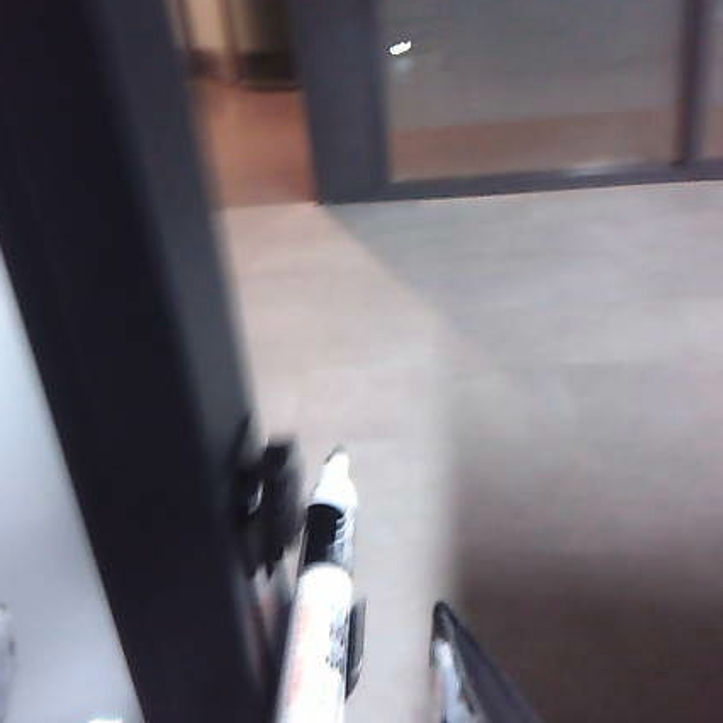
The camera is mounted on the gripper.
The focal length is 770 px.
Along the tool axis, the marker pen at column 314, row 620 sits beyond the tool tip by 0.058 meters.
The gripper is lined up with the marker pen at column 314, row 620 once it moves 0.012 meters to the right and 0.078 meters down.
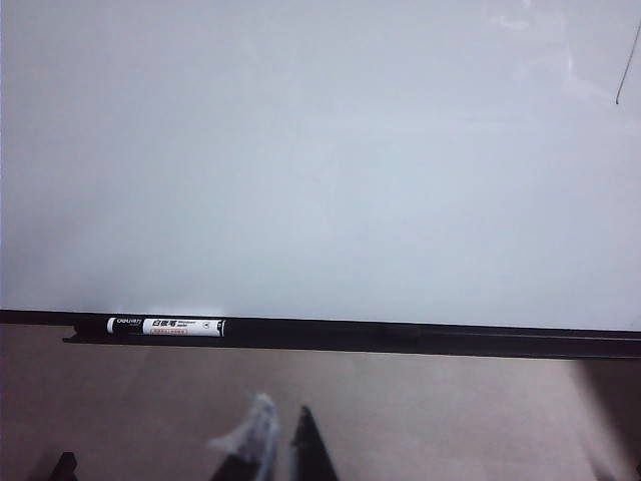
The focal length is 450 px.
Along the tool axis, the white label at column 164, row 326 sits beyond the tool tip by 0.280 meters.
